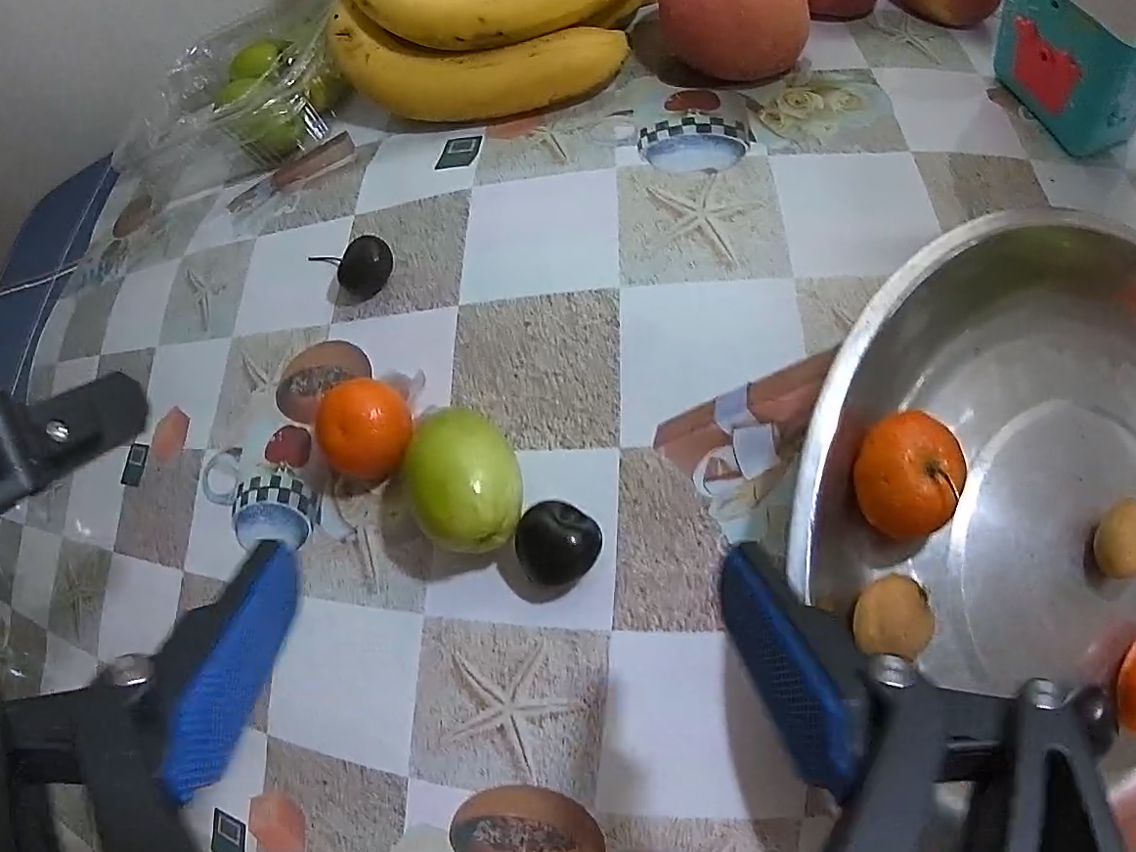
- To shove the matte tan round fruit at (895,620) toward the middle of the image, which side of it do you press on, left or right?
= right
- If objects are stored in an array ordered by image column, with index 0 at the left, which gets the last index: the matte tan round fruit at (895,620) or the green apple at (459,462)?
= the matte tan round fruit
